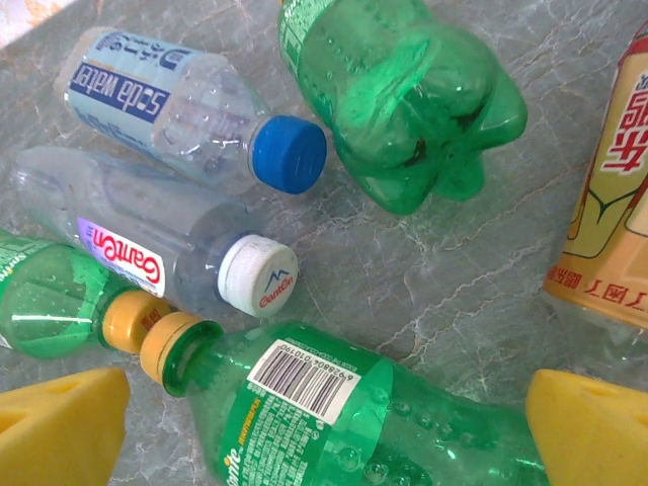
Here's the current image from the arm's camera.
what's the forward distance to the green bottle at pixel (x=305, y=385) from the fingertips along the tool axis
Around 17 mm to go.
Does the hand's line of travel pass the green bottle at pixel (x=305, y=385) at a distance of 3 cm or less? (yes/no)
yes
